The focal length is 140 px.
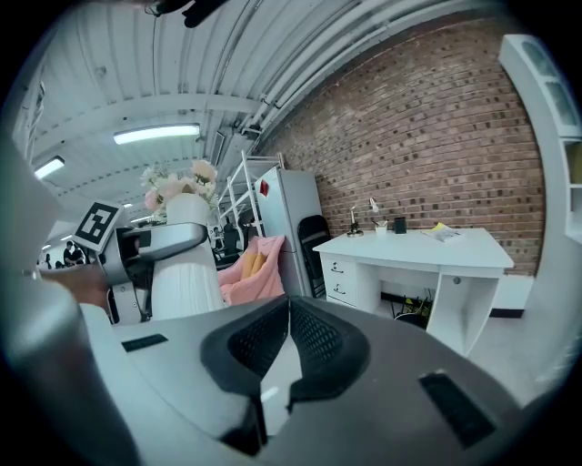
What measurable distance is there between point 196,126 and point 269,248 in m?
1.908

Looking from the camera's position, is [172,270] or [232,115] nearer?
[172,270]

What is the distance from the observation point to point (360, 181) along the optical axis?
1200 millimetres

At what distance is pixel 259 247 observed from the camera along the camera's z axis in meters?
1.577

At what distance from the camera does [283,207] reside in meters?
1.270

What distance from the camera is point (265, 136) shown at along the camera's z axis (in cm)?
220.6

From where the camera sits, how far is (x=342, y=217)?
148.0cm

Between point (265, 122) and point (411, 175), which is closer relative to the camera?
point (411, 175)

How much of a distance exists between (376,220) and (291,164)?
140.0cm

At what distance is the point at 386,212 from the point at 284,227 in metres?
0.964

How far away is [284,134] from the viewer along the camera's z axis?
1836mm

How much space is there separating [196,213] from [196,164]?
0.294ft

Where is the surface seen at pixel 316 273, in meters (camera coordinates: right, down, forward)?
(0.260, 0.427, 1.345)

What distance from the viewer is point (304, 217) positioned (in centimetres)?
141.1

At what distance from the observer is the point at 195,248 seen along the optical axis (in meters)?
0.153

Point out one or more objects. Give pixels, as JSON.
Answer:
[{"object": "white desk", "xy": [423, 248]}]

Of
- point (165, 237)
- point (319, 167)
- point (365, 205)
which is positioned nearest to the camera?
point (165, 237)

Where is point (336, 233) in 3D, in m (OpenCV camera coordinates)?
(0.538, 0.024, 1.601)
